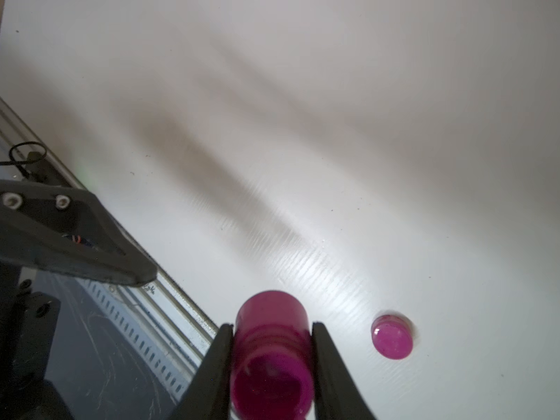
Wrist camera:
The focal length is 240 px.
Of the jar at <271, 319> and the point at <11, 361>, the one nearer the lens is the jar at <271, 319>.
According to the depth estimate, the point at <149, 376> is 32 cm from the camera.
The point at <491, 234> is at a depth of 19 cm.
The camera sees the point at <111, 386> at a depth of 35 cm.
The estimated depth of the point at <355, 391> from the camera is 7 cm.
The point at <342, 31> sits 20 cm from the camera.
